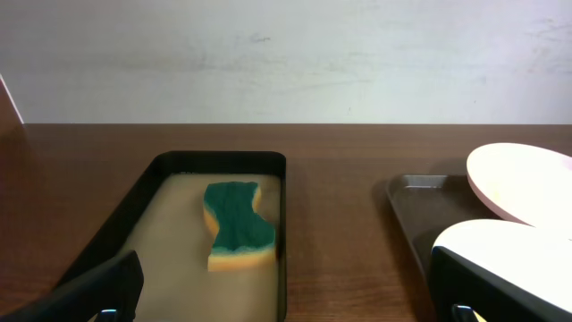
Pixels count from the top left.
1. If only the gripper can be moved, which way, right or left, should it go in the camera image to line up with the sponge at [243, 249]?
(A) left
(B) right
A
2. Suppose someone nudged the sponge at [243, 249] farther from the gripper. In the camera's view, would it shift right or left?
(A) right
(B) left
B
